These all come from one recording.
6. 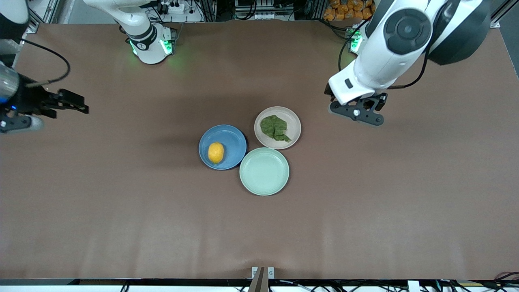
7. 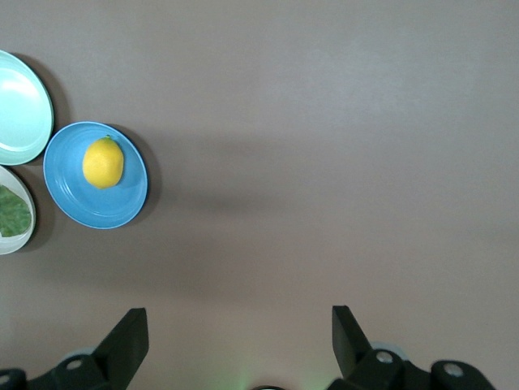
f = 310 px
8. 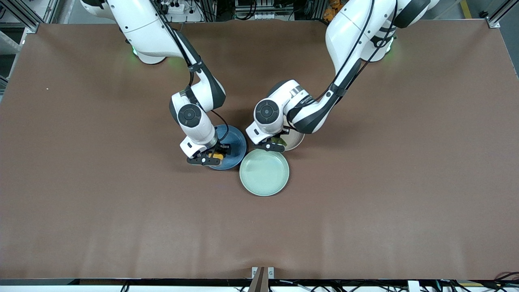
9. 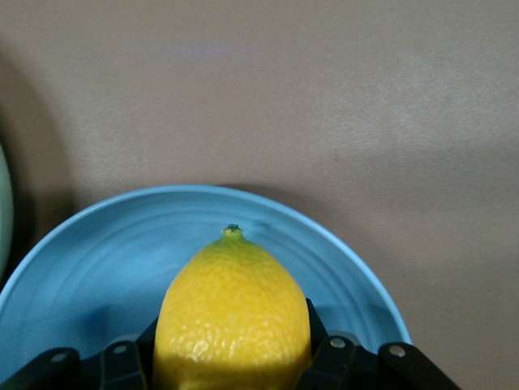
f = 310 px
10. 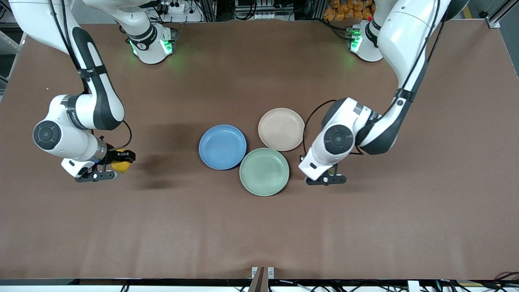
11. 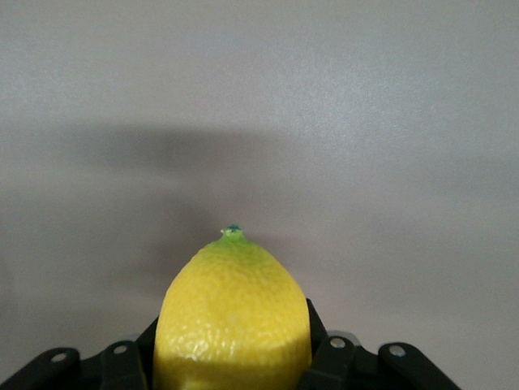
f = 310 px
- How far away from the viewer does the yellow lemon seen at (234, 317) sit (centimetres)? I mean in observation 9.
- 9.9 cm
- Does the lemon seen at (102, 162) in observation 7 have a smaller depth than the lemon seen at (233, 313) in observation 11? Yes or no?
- no
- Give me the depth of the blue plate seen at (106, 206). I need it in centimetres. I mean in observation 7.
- 59.1 cm
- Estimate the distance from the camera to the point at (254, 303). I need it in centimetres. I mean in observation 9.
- 10.3 cm
